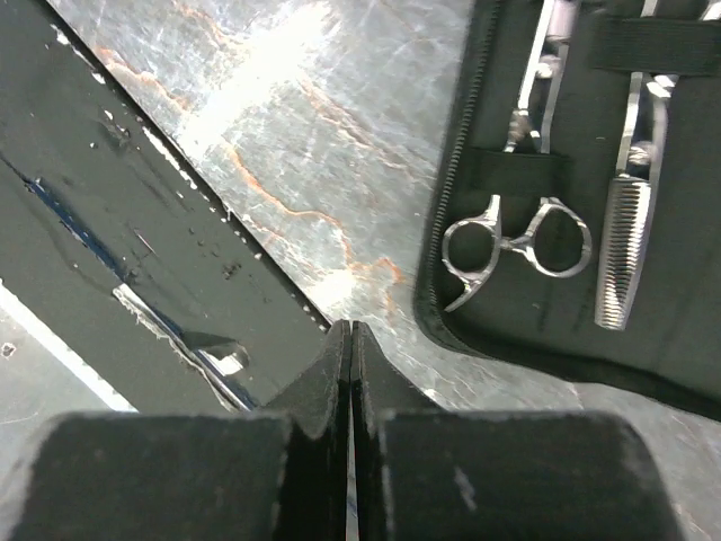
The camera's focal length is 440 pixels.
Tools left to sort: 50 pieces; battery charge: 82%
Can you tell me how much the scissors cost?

I can't tell their price from a photo.

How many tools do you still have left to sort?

I still have 50 pieces left to sort.

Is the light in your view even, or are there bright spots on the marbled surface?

There are bright, washed-out glare spots on the marbled surface.

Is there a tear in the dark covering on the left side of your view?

Yes, there is.

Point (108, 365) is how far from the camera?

9.0 inches

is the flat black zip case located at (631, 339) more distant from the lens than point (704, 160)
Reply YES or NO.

YES

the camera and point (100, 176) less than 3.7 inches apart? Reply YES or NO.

NO

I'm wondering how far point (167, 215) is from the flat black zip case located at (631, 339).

8.3 inches

